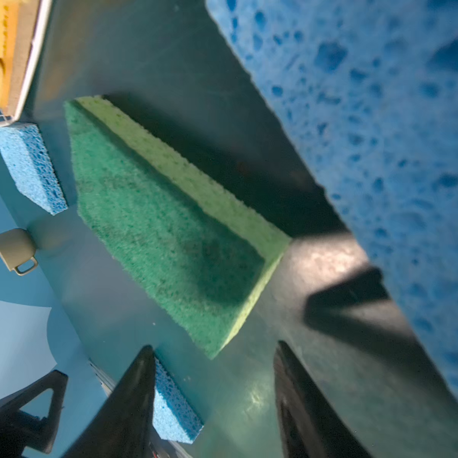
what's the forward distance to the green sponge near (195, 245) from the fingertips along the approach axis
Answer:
approximately 16 mm
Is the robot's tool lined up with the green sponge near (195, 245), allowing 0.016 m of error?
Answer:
no
